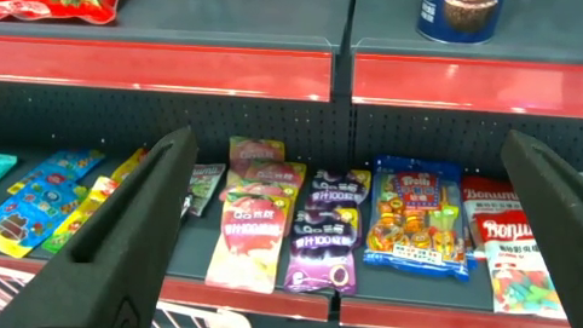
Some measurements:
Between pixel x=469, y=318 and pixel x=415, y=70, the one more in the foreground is pixel x=415, y=70.
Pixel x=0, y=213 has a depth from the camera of 77.3 cm.
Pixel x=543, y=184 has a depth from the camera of 9.9 cm.
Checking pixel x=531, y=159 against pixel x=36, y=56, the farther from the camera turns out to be pixel x=36, y=56.
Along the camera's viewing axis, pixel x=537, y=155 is 10.6 cm out.
